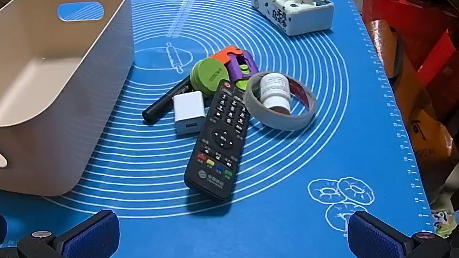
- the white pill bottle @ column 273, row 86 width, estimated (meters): 0.036
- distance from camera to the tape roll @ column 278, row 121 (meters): 0.404
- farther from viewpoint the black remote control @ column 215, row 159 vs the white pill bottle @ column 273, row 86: white pill bottle
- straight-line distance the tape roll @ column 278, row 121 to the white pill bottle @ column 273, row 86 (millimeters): 45
